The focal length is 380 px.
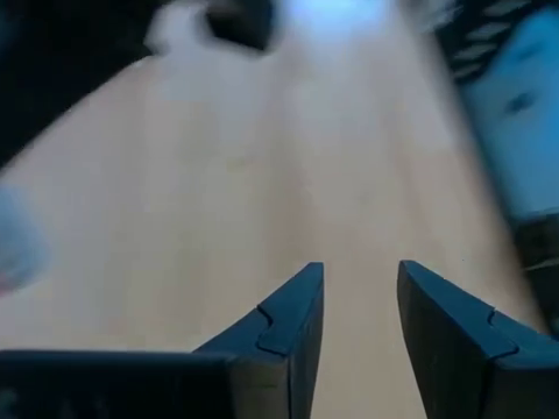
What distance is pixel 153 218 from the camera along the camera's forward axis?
31.7cm

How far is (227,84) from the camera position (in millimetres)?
390

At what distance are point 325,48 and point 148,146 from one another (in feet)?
0.746

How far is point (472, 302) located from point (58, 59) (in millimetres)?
134

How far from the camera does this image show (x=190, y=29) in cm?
42.0

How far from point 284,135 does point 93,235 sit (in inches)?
7.30

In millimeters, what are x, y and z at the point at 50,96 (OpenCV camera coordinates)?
(-71, -35, 124)

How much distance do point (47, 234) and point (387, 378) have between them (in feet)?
0.921

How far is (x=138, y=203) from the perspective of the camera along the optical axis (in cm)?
32.2

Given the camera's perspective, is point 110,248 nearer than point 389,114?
Yes

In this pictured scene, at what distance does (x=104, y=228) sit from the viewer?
310 mm

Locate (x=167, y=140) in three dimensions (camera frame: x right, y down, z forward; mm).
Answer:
(-101, -63, 353)

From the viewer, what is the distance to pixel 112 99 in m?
0.368

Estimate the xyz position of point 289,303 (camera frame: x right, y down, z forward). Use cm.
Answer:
(0.2, 1.9, 7.8)

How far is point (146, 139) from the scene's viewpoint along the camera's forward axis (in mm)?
351

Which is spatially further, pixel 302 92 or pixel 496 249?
pixel 302 92

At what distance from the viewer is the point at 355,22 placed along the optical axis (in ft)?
1.497

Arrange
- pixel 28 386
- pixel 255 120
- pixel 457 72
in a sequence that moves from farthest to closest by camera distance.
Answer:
1. pixel 457 72
2. pixel 255 120
3. pixel 28 386

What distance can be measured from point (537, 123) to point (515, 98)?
15.8 cm

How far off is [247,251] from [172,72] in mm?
205

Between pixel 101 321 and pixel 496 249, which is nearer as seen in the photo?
pixel 101 321

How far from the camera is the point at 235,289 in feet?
0.971

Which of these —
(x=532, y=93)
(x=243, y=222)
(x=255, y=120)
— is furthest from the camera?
(x=532, y=93)
